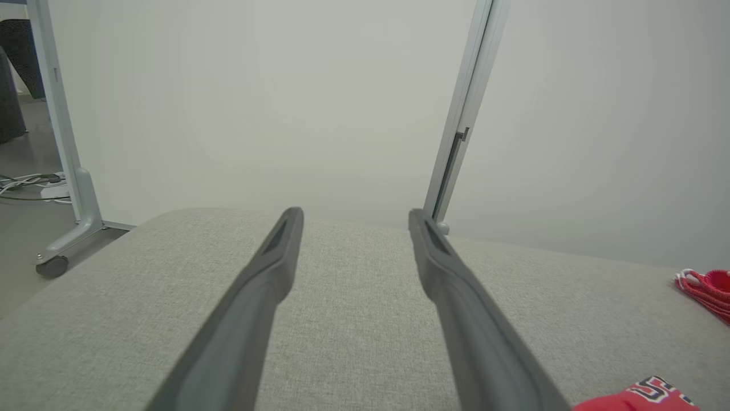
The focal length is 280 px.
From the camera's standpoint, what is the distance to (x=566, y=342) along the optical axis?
274 mm

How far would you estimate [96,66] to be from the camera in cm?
68.1

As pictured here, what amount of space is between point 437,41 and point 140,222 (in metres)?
0.995

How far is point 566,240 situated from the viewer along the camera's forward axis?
78.6 centimetres

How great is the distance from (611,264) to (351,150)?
0.572 m

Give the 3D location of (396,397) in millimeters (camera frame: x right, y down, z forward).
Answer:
(25, 153, 209)

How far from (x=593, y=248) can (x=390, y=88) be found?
73.3 centimetres

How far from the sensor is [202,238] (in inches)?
14.75

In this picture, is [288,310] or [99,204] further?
[99,204]

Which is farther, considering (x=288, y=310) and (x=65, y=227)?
(x=65, y=227)

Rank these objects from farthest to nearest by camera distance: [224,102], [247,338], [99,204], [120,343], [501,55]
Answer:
1. [99,204]
2. [224,102]
3. [501,55]
4. [120,343]
5. [247,338]

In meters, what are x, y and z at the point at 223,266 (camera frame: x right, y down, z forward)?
(-0.163, 0.082, 0.322)

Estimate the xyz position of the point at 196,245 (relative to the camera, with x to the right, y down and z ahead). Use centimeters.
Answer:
(-21.8, 6.4, 36.0)

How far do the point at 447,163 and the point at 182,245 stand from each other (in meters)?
0.613

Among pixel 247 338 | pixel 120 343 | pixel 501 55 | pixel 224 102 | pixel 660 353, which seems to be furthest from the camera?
pixel 224 102

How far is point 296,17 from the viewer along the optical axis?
60.9 centimetres

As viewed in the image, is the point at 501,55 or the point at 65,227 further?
the point at 65,227

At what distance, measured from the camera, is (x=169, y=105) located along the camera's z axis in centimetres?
71.0

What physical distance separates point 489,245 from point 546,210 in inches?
16.38

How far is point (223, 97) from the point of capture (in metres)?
0.693

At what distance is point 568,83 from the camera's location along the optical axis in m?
0.630

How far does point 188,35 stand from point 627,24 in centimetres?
97.7

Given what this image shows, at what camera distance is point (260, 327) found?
0.222ft
